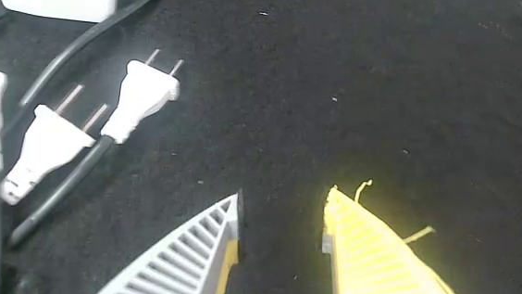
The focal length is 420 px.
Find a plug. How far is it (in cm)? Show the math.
Pixel: (53, 142)
Opposite edges: (32, 123), (64, 164)
Apparent size = sqrt((64 - 32)^2 + (164 - 123)^2) = 52 px
True size ≈ 2.1 cm
Distance = focal length * true size / apparent size = 420 * 2.1 / 52 = 17.0 cm
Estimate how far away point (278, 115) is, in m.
0.213
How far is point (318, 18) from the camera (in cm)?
25.0
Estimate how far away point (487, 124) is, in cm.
23.6
